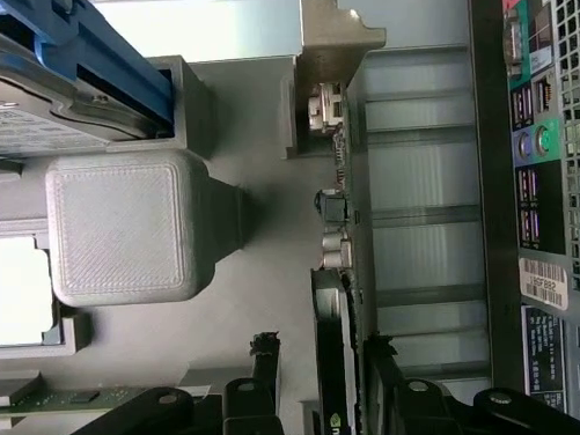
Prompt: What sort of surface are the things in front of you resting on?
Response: They are on a plain, smooth grey surface.

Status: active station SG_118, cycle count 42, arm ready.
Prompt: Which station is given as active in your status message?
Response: Station SG_118

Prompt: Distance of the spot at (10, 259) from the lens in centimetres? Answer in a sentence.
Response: The spot at (10, 259) is at a depth of 21.1 centimeters.

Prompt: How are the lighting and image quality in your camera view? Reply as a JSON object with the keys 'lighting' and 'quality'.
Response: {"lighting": "bright overall, with some overexposed white patches", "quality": "fairly clear, a little soft and grainy"}

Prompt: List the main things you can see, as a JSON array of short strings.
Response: ["graphics card held upright", "gripper fingers", "grey rounded block", "blue plastic part", "computer case with rear ports", "green circuit board", "barcode label"]

